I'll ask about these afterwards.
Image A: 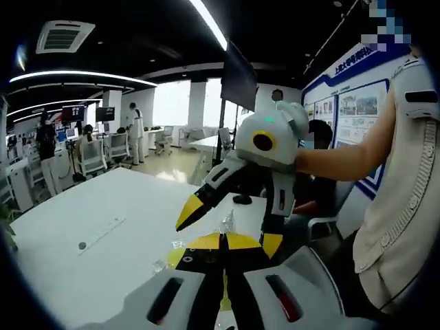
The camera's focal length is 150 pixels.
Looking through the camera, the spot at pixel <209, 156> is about 371.1 cm away.
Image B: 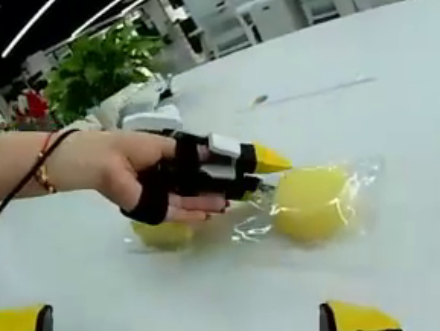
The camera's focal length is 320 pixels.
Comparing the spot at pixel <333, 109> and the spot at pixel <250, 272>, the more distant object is the spot at pixel <333, 109>.
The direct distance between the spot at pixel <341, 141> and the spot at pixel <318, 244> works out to 17.7 cm.
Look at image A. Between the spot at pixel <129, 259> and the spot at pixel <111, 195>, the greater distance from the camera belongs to the spot at pixel <111, 195>.
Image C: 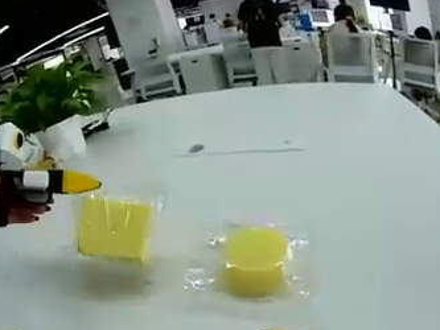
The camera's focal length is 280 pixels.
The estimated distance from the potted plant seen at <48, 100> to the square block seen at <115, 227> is 53.4 cm.
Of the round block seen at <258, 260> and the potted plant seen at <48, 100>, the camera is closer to the round block.
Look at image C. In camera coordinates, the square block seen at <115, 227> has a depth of 32.2 cm.
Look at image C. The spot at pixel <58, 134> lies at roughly 73.9 cm from the camera.
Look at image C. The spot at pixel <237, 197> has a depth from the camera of 46.2 cm.
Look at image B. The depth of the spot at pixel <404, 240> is 24.2 cm.
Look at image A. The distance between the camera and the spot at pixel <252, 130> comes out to 15.1 cm.
